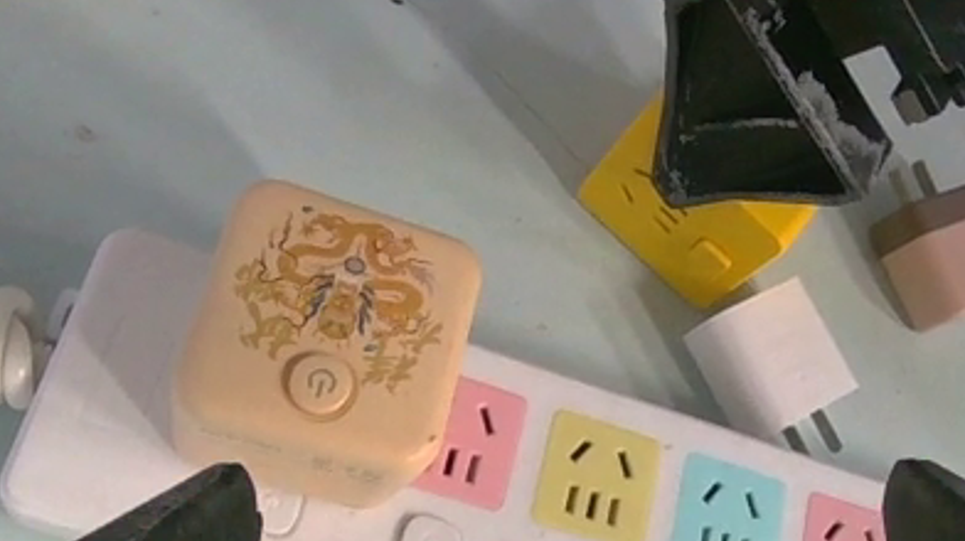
1. In a horizontally mirrored copy of this shot, the strip sits on which side of the beige cube near [326, 345], right or left?
left
2. Sliding the strip straight sideways in the image until it meets the beige cube near [326, 345], which direction would it travel: left or right?
left
3. Reading the picture as a north-up map, is the beige cube near [326, 345] further south than the strip?
no
